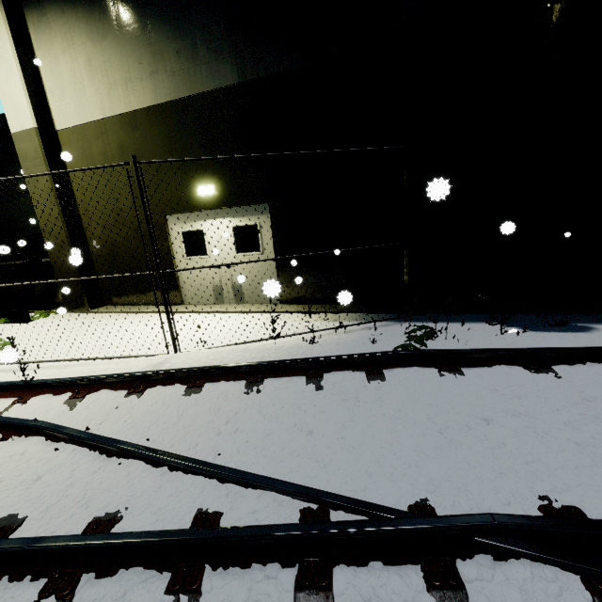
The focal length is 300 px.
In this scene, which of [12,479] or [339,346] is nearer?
[12,479]

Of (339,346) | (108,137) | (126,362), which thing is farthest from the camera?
(108,137)

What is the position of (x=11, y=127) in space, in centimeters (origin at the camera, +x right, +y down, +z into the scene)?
(-770, -462, 801)

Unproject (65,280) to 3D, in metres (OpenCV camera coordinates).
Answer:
(-3.79, -0.33, 4.84)

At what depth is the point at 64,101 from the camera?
25.9 ft

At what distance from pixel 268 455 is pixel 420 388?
1692 millimetres

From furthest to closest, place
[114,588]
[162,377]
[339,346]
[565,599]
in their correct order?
[339,346] → [162,377] → [114,588] → [565,599]

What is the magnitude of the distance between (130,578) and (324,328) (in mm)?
4215

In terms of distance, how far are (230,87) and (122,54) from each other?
2.94m

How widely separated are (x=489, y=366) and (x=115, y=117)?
963 cm

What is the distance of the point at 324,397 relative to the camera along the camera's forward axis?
125 inches

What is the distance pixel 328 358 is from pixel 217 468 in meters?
1.76

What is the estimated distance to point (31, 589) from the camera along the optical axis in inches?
64.7

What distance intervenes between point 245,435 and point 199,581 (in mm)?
1168

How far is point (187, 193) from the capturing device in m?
7.57

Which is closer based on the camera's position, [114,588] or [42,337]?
[114,588]

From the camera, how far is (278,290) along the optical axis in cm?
281

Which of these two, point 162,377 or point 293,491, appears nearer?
point 293,491

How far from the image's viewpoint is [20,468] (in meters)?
2.60

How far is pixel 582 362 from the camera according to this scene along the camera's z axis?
10.8 ft

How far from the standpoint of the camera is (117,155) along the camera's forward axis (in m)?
7.87

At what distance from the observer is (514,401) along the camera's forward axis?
280 cm

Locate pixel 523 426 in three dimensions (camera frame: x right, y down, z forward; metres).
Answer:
(1.84, 1.04, 2.50)
